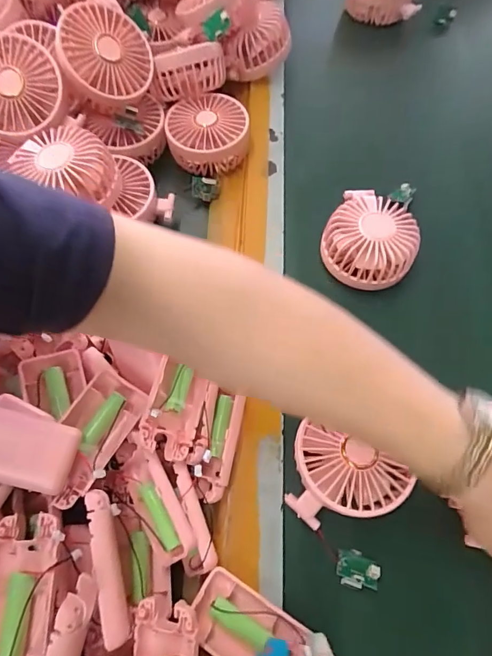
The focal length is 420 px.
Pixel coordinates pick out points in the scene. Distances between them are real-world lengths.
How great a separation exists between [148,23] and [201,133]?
17.6 cm

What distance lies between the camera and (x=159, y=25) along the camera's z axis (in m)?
0.503

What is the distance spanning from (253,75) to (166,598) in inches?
21.23

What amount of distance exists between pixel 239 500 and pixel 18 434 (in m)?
0.169

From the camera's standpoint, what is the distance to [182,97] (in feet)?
1.495

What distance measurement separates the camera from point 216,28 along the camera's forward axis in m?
0.439

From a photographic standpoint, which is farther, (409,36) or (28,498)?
(409,36)

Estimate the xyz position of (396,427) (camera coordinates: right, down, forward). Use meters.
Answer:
(0.082, 0.055, 0.228)

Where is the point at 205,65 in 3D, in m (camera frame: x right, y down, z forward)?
(-0.043, -0.280, 0.451)

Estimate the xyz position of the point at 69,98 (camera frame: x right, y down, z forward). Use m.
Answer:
(-0.178, -0.231, 0.423)

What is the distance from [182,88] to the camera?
1.485 feet

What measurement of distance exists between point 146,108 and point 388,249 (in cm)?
29.0

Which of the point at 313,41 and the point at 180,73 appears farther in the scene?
the point at 313,41

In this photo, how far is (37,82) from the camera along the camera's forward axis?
14.90 inches

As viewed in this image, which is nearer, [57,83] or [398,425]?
[398,425]

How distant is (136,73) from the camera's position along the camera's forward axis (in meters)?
0.412

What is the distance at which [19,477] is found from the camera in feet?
0.875

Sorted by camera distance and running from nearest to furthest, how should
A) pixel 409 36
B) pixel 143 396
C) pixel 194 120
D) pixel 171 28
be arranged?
1. pixel 143 396
2. pixel 194 120
3. pixel 171 28
4. pixel 409 36

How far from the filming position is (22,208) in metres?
0.197

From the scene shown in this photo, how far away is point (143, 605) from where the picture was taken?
0.888 ft

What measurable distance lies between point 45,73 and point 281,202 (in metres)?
0.264

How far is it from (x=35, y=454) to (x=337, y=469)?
0.694ft

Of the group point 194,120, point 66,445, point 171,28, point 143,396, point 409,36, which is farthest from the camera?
point 409,36
